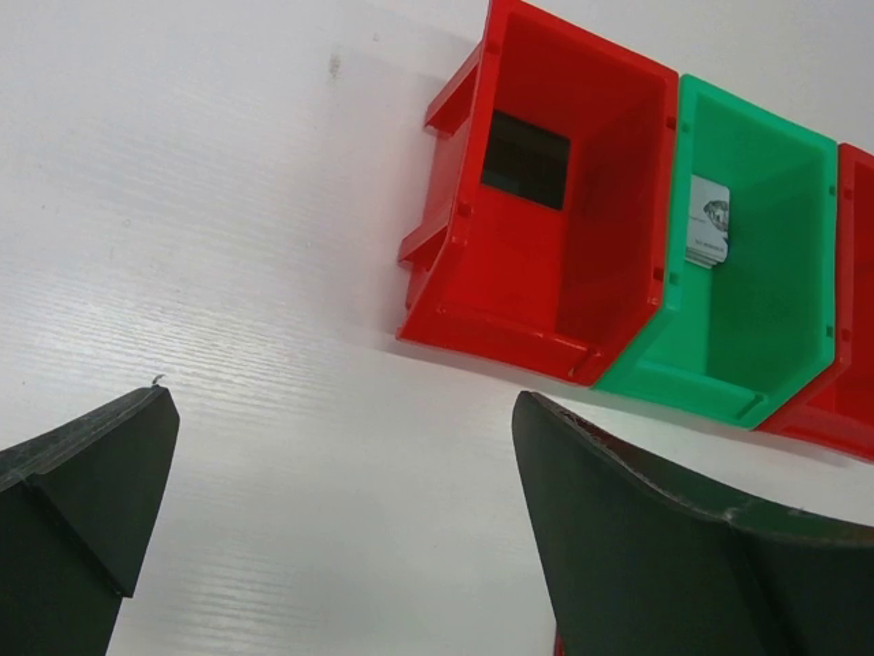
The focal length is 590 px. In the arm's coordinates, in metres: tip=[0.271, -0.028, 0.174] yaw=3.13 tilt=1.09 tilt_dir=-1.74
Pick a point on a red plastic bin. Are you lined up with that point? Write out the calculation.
Red plastic bin: pixel (534, 249)
Where the gripper would land if lowered straight down: (261, 421)
Gap right in the image: about 0.167 m
Gap up in the image: about 0.110 m
Image right, in the arm's axes = (cos(yaw), sin(yaw)) = (cos(3.13), sin(3.13)) = (-1.000, 0.012)
Image up, in the arm's axes = (-sin(yaw), cos(yaw)) = (-0.012, -1.000)
Move = gap right * image right + gap up * image up = 0.167 * (-1.000, 0.012) + 0.110 * (-0.012, -1.000) = (-0.168, -0.108) m
Goal = tip + move = (0.271, -0.028) + (-0.168, -0.108) = (0.103, -0.136) m
Length of the move = sqrt((-0.168)^2 + (-0.108)^2) = 0.200 m
Lined up (within 0.02 m)? 0.200 >= 0.02, so no
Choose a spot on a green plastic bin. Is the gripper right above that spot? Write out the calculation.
Green plastic bin: pixel (732, 347)
Where the gripper would land if lowered straight down: (261, 421)
Gap right in the image: about 0.304 m
Gap up in the image: about 0.054 m
Image right, in the arm's axes = (cos(yaw), sin(yaw)) = (cos(3.13), sin(3.13)) = (-1.000, 0.012)
Image up, in the arm's axes = (-sin(yaw), cos(yaw)) = (-0.012, -1.000)
Move = gap right * image right + gap up * image up = 0.304 * (-1.000, 0.012) + 0.054 * (-0.012, -1.000) = (-0.305, -0.050) m
Goal = tip + move = (0.271, -0.028) + (-0.305, -0.050) = (-0.034, -0.078) m
Length of the move = sqrt((-0.305)^2 + (-0.050)^2) = 0.309 m
Lined up (within 0.02 m)? 0.309 >= 0.02, so no
